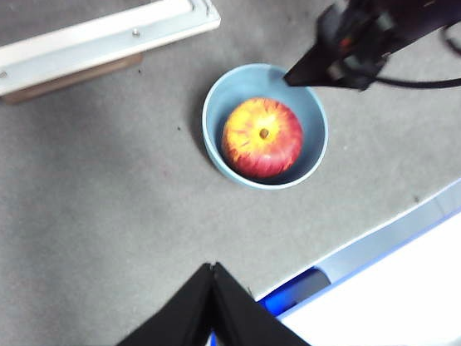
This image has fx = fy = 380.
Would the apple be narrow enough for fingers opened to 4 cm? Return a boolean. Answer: false
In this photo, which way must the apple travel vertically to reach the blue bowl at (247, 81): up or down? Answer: up
